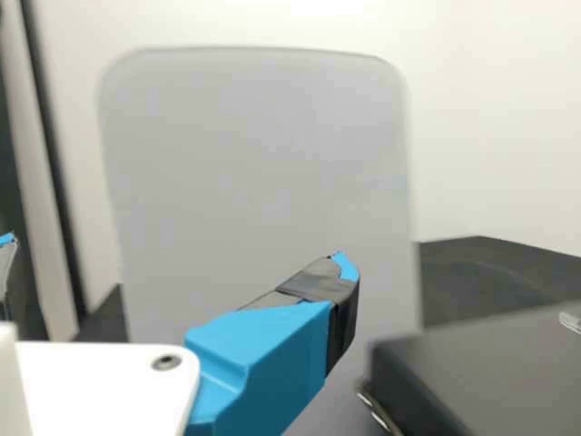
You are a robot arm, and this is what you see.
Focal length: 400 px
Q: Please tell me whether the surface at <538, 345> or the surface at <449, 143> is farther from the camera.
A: surface at <449, 143>
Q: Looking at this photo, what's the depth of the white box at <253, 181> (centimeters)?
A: 34.4
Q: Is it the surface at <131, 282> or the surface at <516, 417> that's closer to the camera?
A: surface at <516, 417>
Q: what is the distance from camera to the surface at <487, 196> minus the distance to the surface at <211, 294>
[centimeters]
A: 93.8
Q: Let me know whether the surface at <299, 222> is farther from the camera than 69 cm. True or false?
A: False.
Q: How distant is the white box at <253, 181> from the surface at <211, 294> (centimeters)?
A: 10.2
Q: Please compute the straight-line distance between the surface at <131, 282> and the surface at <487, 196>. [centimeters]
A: 121.9
